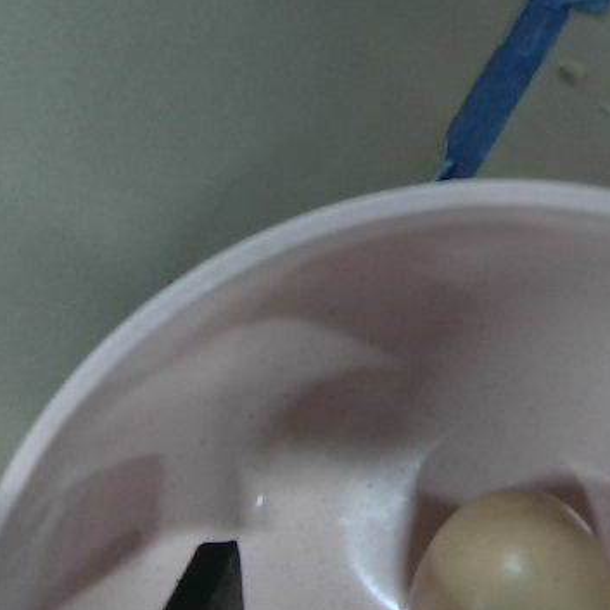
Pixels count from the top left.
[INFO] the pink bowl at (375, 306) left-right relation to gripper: left
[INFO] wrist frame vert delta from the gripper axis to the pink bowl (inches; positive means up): 2.1
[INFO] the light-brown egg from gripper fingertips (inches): 0.6
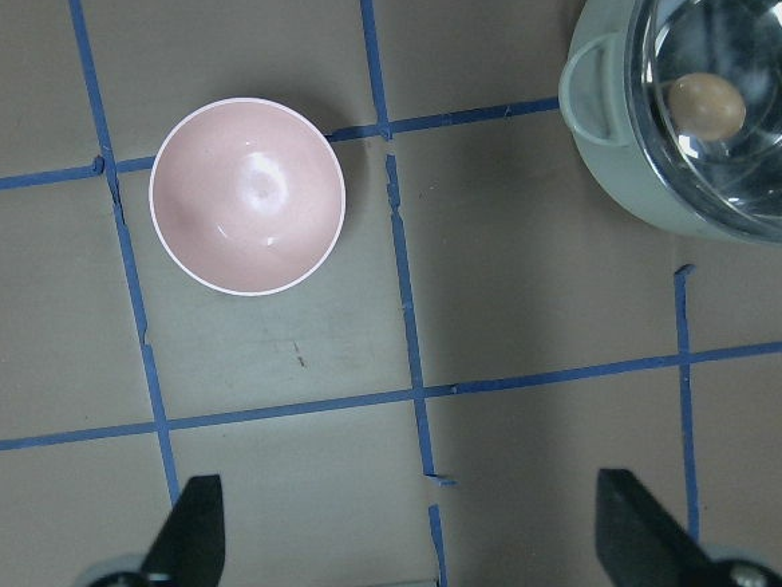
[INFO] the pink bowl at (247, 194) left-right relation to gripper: left
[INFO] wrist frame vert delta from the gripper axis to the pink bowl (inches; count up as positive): 3.1
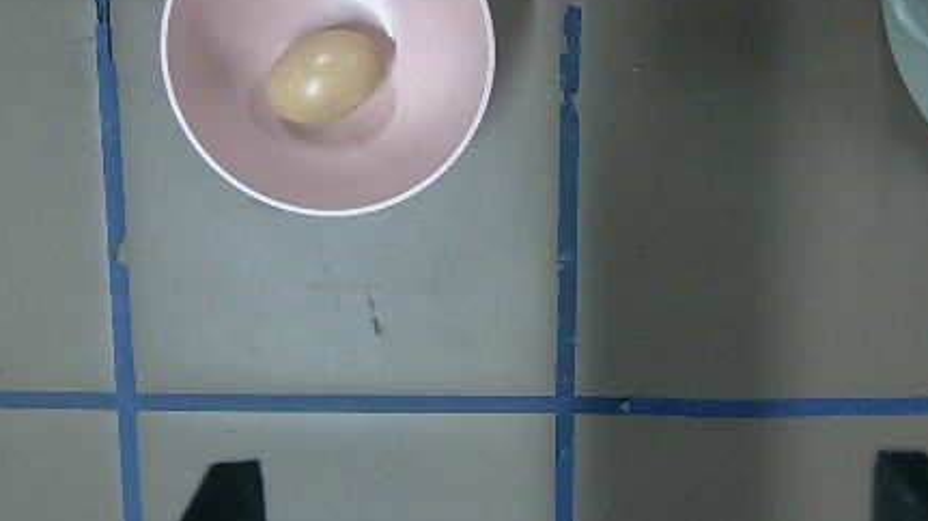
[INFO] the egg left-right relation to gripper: left
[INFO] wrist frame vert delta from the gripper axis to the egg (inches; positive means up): 1.9
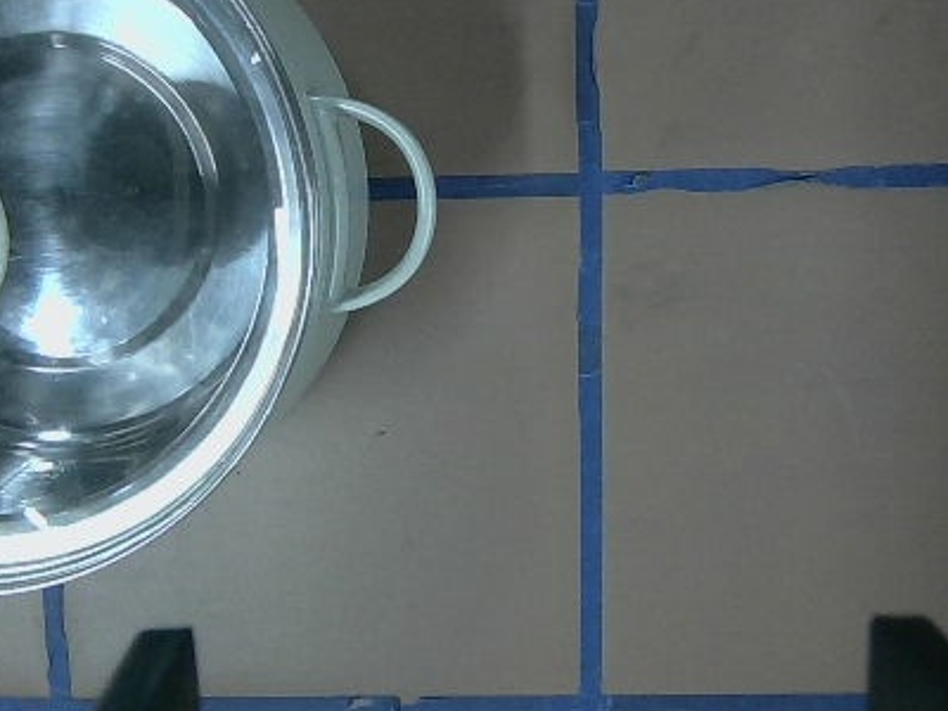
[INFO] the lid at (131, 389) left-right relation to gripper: left
